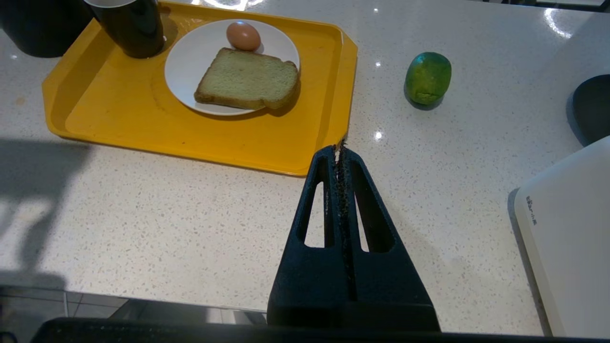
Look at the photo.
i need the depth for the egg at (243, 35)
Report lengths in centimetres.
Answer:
Looks like 46.6 centimetres.
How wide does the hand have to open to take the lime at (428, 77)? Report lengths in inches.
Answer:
My estimate is 2.4 inches.
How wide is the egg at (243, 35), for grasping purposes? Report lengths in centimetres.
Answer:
Approximately 5.5 centimetres.
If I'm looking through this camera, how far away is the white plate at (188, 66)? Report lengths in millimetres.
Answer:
About 466 millimetres from the camera.
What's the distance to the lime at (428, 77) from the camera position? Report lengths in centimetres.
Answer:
42.0 centimetres from the camera.
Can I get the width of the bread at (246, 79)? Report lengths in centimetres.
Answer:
About 14.0 centimetres, judging by the image.
